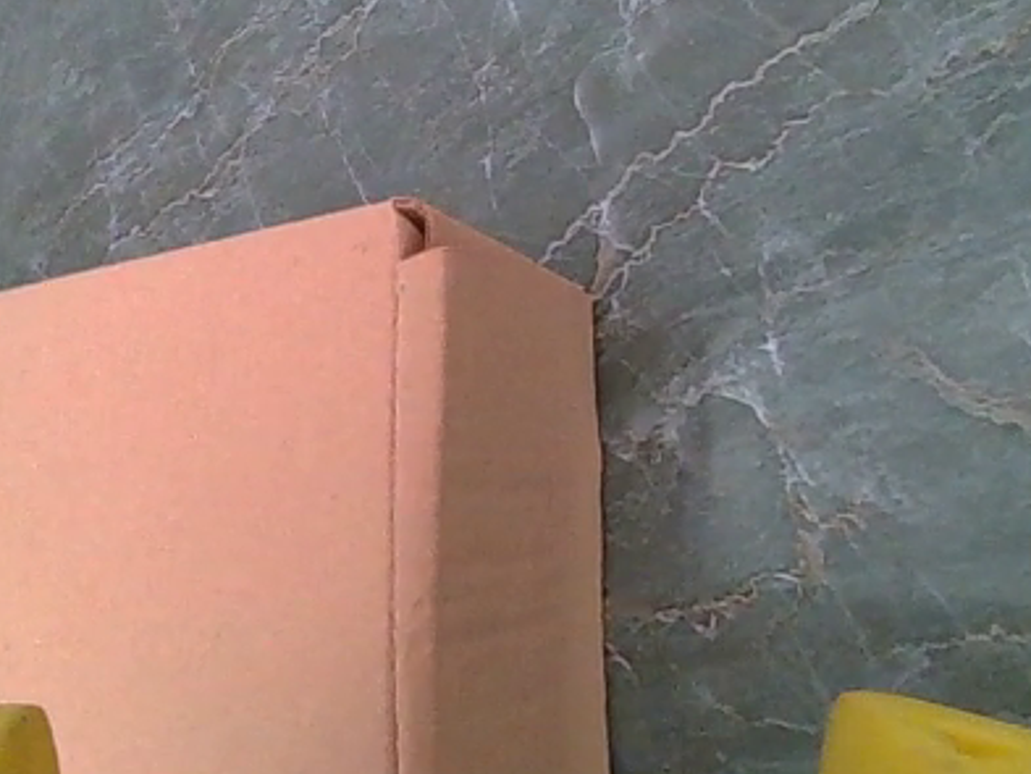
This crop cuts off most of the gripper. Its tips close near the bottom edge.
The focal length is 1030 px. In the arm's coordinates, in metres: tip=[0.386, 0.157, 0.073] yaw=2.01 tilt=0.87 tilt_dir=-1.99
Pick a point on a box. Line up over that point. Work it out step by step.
Box: pixel (242, 505)
Spot straight below the gripper: (686, 675)
Error right in the image ≈ -0.039 m
Error up in the image ≈ 0.023 m
Image right, in the arm's axes = (cos(yaw), sin(yaw)) = (cos(2.01), sin(2.01)) = (-0.425, 0.905)
Image up, in the arm's axes = (-sin(yaw), cos(yaw)) = (-0.905, -0.425)
Move = error right × image right + error up × image up = -0.039 × (-0.425, 0.905) + 0.023 × (-0.905, -0.425) = (-0.004, -0.045) m
Goal = tip + move = (0.386, 0.157) + (-0.004, -0.045) = (0.382, 0.112) m
Distance to move = √((-0.004)² + (-0.045)²) = 0.045 m
Lined up before the move (within 0.02 m)? 0.045 ≥ 0.02, so no
